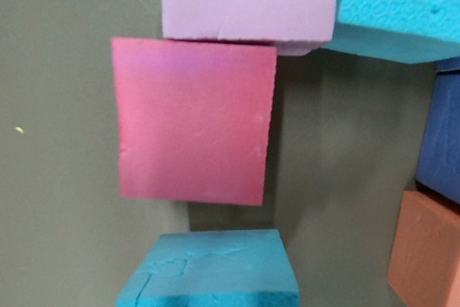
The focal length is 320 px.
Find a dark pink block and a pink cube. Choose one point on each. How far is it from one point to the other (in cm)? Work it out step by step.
Dark pink block: at (193, 100), depth ≈ 11.7 cm
Pink cube: at (295, 26), depth ≈ 10.8 cm
Gap in the image plane ≈ 4.3 cm
Depth gap = 11.7 - 10.8 = 0.9 cm
Total distance = √(gap in the image plane² + depth gap²) = √(4.3² + 0.9²) = 4.4 cm
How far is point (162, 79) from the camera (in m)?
0.11
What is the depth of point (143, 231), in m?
0.20
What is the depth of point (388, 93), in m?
0.17
